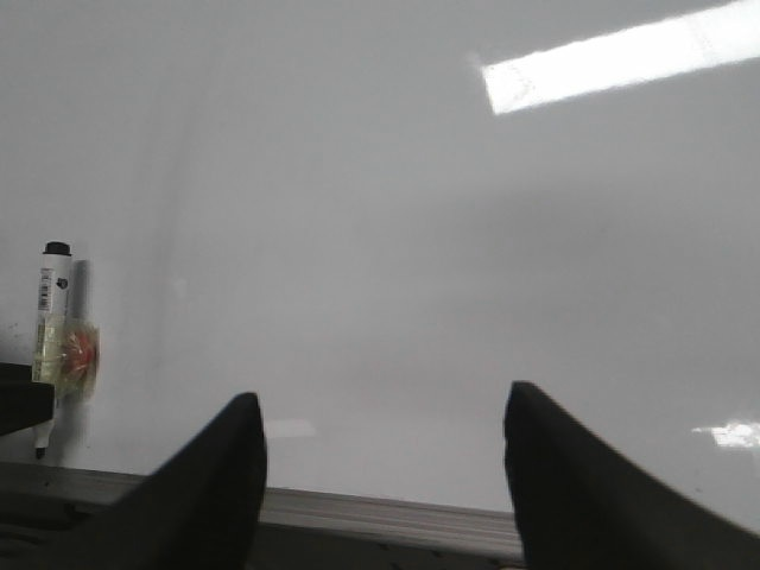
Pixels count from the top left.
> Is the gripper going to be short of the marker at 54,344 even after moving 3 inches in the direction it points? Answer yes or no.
Yes
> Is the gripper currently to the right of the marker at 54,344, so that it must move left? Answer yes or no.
Yes
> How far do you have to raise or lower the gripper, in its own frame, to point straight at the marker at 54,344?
Down: 2.4 inches
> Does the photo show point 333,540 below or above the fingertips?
Below
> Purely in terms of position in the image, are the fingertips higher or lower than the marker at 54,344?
Lower
